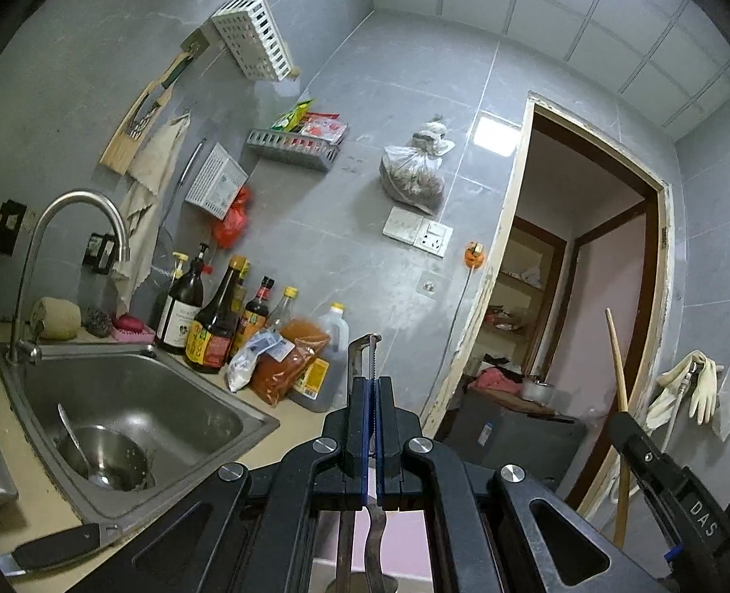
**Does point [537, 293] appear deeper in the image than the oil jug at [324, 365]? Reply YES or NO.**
YES

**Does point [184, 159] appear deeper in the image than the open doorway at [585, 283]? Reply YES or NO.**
NO

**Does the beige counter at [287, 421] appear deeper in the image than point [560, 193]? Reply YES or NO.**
NO

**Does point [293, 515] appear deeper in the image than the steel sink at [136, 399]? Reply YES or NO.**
NO

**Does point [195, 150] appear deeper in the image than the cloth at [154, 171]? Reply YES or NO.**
YES

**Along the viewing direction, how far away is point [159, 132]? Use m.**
Roughly 0.438 meters.

